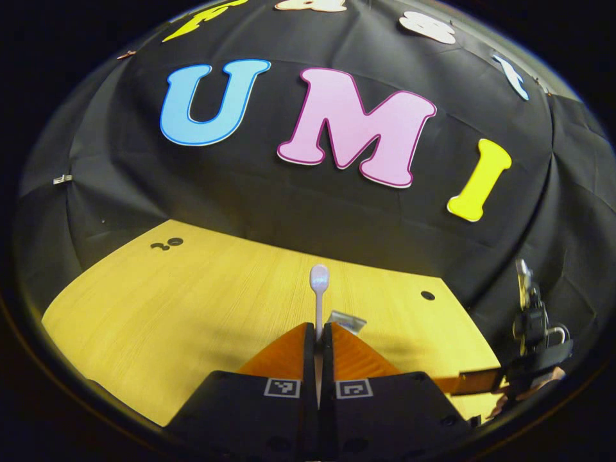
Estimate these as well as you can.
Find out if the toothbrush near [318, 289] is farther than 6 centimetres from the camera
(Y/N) Y
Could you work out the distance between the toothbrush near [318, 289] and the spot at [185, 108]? Looks like 61.7 centimetres.
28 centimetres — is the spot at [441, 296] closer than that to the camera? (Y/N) N
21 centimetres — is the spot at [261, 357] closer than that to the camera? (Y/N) Y
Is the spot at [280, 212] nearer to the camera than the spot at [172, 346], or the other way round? The spot at [172, 346] is in front.
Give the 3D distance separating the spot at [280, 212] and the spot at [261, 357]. That's roughly 50.9 centimetres.
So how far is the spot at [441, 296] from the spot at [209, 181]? That's roughly 84.4 centimetres.
